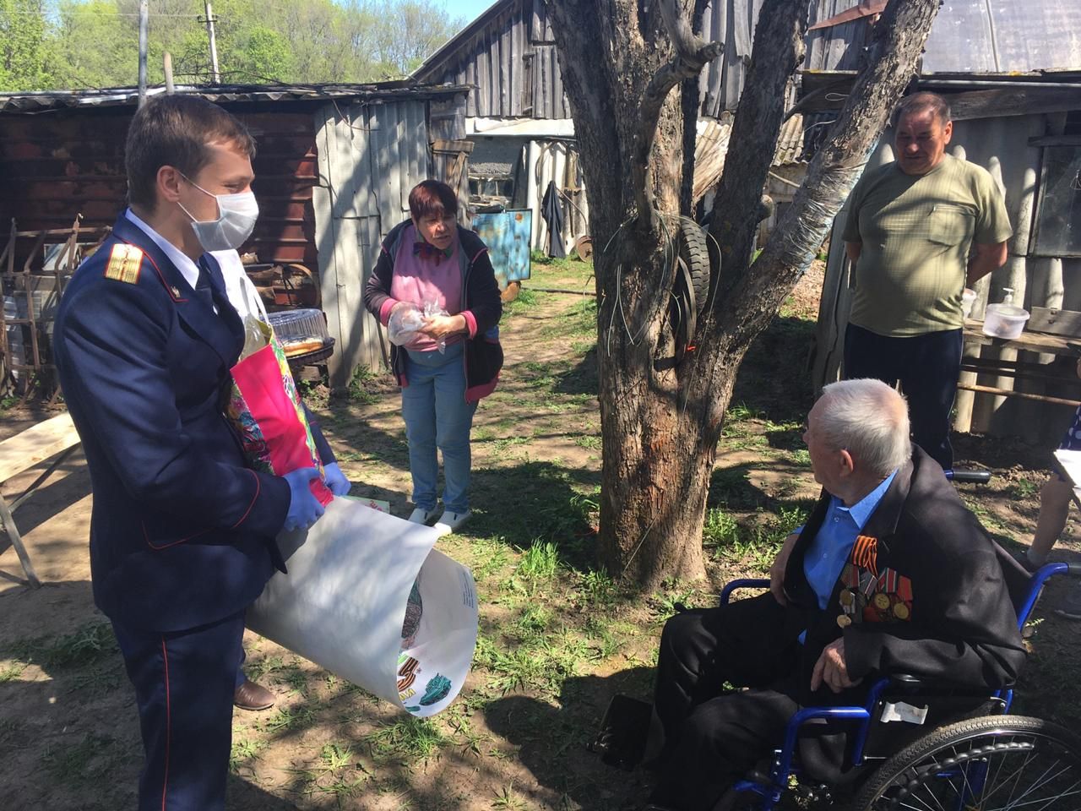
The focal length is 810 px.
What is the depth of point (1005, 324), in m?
4.805
